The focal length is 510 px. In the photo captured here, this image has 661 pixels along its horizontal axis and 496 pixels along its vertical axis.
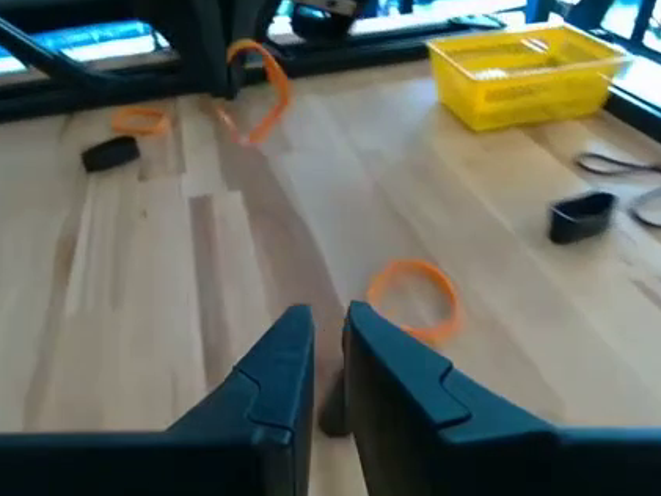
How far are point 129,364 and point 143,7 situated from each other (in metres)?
0.194

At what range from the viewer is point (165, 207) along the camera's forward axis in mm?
404

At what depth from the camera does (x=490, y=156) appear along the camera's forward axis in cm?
45.5

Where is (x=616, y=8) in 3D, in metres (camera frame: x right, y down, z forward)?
(1.582, -1.337, 2.941)

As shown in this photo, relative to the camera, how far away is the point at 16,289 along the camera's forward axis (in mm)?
332

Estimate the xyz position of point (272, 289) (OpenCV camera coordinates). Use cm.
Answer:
(-3.9, 2.7, 33.1)

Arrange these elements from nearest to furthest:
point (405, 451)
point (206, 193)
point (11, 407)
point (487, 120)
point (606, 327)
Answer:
point (405, 451) → point (11, 407) → point (606, 327) → point (206, 193) → point (487, 120)

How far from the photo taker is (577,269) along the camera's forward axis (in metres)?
0.342

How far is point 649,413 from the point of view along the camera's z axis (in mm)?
263

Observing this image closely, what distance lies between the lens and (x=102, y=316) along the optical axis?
314 mm

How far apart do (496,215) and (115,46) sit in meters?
0.563

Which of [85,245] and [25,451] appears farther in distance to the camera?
[85,245]

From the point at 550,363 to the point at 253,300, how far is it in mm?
173

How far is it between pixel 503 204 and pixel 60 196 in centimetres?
36.6

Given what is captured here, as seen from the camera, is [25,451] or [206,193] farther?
[206,193]

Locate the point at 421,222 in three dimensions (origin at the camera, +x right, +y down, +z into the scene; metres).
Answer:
(0.066, -0.019, 0.385)

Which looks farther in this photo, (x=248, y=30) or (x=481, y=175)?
(x=481, y=175)

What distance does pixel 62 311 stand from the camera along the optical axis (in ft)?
1.039

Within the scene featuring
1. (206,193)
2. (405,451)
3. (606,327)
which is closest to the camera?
(405,451)

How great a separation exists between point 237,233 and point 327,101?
0.787ft

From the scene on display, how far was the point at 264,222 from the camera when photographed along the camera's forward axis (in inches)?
15.30

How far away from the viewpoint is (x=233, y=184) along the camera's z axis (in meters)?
0.429

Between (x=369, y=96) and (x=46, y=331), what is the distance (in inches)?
15.89
